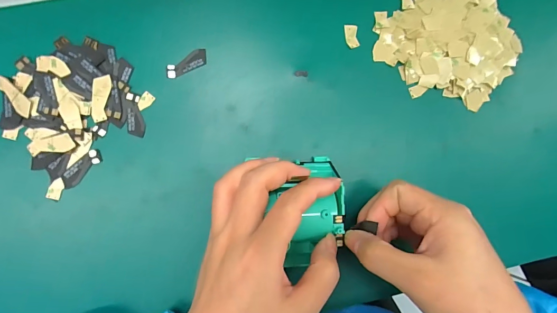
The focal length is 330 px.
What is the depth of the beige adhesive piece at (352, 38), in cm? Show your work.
Edge pixels: (350, 24), (353, 48)
Real span: about 2.1 cm
Apparent span = sqrt((353 - 350)^2 + (48 - 24)^2) = 24 px
Depth = focal length * real span / apparent span = 330 * 2.1 / 24 = 28.9 cm
